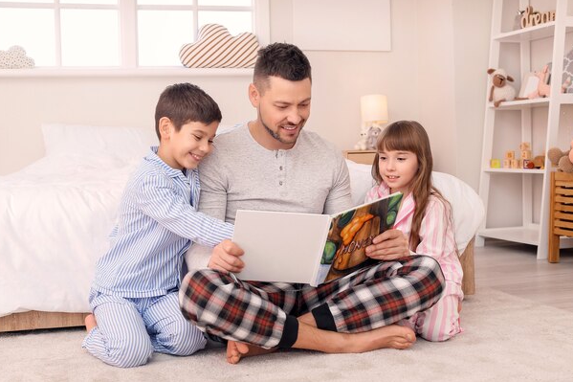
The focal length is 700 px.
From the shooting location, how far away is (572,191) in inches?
136

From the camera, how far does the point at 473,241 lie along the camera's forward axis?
2592 millimetres

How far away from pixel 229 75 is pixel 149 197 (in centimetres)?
270

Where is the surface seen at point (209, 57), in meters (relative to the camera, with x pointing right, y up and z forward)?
(-0.48, 0.84, 4.41)

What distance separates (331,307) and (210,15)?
3.21m

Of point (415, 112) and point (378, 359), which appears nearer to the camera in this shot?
point (378, 359)

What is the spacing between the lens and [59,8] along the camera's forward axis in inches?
173

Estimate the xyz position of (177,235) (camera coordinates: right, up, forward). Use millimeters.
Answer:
(-298, -120, 1916)

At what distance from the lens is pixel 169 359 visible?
189 cm

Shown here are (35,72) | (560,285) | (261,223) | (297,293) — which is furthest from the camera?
(35,72)

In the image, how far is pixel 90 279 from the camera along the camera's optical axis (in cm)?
219

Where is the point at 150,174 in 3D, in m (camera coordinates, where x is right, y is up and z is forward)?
(-0.37, 0.04, 1.89)

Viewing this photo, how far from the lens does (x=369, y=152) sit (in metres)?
4.37

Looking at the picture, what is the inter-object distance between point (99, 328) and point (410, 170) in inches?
40.6

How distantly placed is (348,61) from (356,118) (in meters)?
0.38

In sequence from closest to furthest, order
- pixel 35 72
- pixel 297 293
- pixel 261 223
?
pixel 261 223
pixel 297 293
pixel 35 72

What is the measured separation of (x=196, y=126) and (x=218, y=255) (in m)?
0.38

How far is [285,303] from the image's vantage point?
6.36 ft

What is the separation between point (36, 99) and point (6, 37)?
0.48 m

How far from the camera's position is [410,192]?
2188 millimetres

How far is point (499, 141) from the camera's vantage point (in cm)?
438

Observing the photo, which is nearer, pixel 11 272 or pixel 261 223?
pixel 261 223

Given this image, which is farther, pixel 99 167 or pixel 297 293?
pixel 99 167
